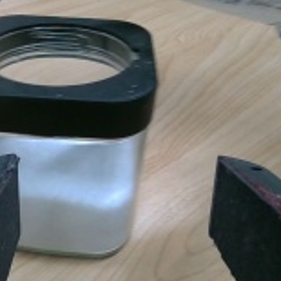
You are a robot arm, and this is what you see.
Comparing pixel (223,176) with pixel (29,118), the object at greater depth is pixel (29,118).
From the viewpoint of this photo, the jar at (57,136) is 0.13 m away.
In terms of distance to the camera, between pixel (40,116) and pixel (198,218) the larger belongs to pixel (198,218).
